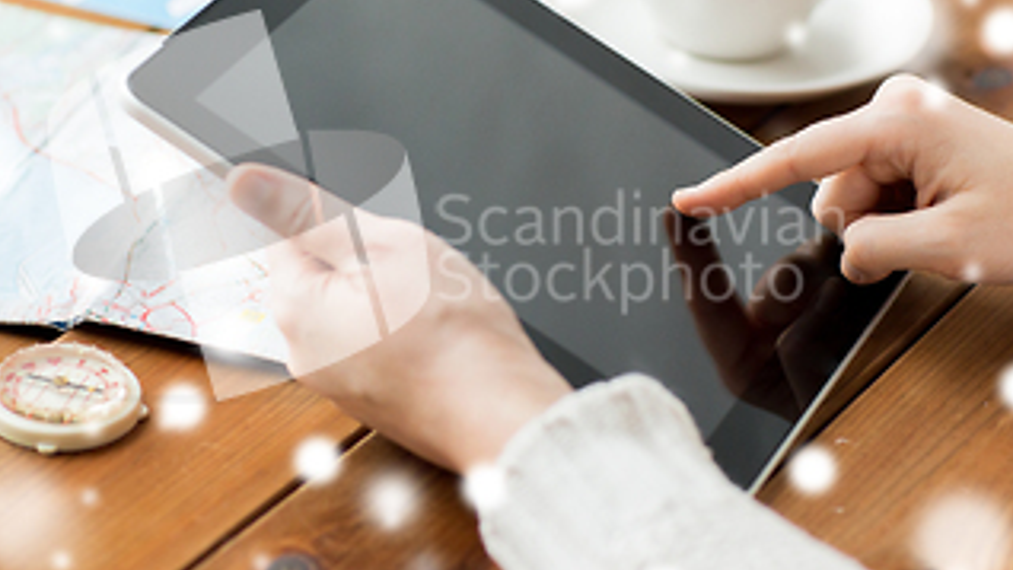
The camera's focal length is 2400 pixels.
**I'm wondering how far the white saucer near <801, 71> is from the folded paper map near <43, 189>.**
Roughly 282mm

